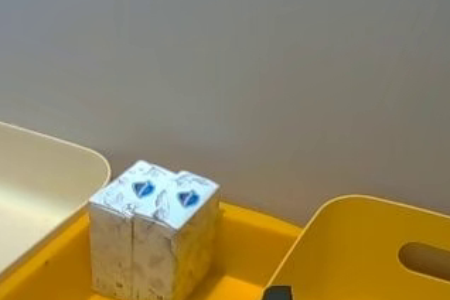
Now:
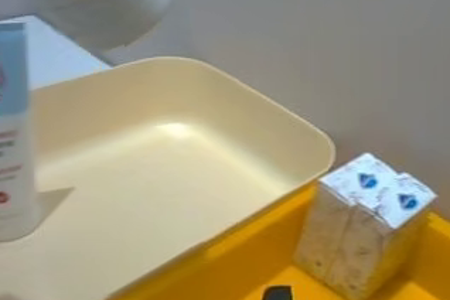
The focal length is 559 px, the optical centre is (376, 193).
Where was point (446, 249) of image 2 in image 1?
[246, 235]
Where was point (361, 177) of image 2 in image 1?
[136, 186]
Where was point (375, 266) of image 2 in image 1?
[174, 271]
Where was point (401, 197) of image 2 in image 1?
[180, 196]
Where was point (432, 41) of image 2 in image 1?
[170, 34]
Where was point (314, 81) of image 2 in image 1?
[68, 99]
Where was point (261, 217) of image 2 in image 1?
[34, 255]
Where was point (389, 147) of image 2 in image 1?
[165, 150]
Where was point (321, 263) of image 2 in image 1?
[122, 284]
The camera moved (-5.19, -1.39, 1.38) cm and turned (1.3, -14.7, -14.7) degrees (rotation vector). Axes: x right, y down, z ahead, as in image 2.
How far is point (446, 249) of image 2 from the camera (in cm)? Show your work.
In image 1: (246, 235)
Lens distortion: small
Corrected for the turn = (246, 235) rotated by (-1.3, 14.7, 14.7) degrees = (382, 231)
Parallax in x = 382 − 446 = -64 px
Pixels from centre = 382 − 376 = 6 px
Depth = (focal length × move right − pixels from centre × move ahead) / parallax = (559 × (-5.19) − 6 × 1.38) / (-64) = (-2901.21 − 8.28) / (-64) = -2909.49 / (-64) = 45.5 cm
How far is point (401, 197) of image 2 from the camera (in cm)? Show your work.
In image 1: (180, 196)
Lens distortion: small
Corrected for the turn = (180, 196) rotated by (-1.3, 14.7, 14.7) degrees = (333, 179)
Parallax in x = 333 − 401 = -68 px
Pixels from centre = 333 − 376 = -43 px
Depth = (focal length × move right − pixels from centre × move ahead) / parallax = (559 × (-5.19) − (-43) × 1.38) / (-68) = (-2901.21 − (-59.34)) / (-68) = -2841.87 / (-68) = 41.8 cm
